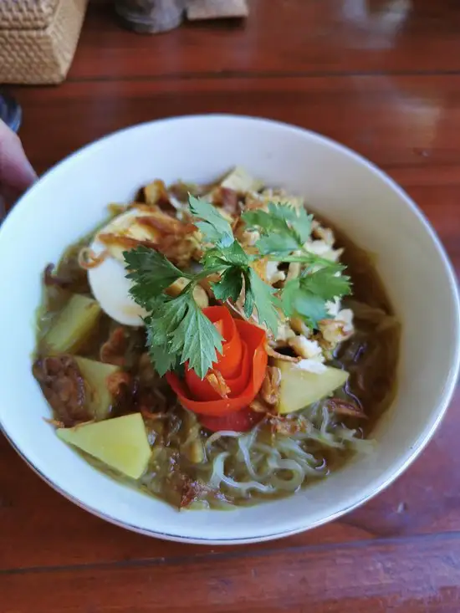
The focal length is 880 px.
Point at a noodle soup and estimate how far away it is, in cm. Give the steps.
Pixel: (207, 407)
Endpoints: (38, 339), (397, 352)
Span in the image = sqrt((397 - 38)^2 + (352 - 339)^2) = 359 px
True span ≈ 13.7 cm
Distance = focal length * true span / span in the image = 880 * 13.7 / 359 = 33.6 cm
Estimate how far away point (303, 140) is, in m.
0.369
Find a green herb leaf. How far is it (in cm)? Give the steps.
Pixel: (181, 334)
Endpoints: (156, 299), (207, 371)
Span in the image = sqrt((207 - 156)^2 + (371 - 299)^2) = 88 px
True span ≈ 2.9 cm
Distance = focal length * true span / span in the image = 880 * 2.9 / 88 = 29.0 cm
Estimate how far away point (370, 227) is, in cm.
37.1
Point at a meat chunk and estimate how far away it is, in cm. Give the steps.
Pixel: (63, 388)
Endpoints: (48, 357), (80, 422)
Span in the image = sqrt((80 - 48)^2 + (422 - 357)^2) = 72 px
True span ≈ 2.8 cm
Distance = focal length * true span / span in the image = 880 * 2.8 / 72 = 34.2 cm
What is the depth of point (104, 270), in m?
0.362
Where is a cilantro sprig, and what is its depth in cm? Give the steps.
Pixel: (232, 284)
Endpoints: (145, 318), (336, 263)
Span in the image = sqrt((336 - 145)^2 + (318 - 263)^2) = 199 px
True span ≈ 6.9 cm
Distance = focal length * true span / span in the image = 880 * 6.9 / 199 = 30.5 cm
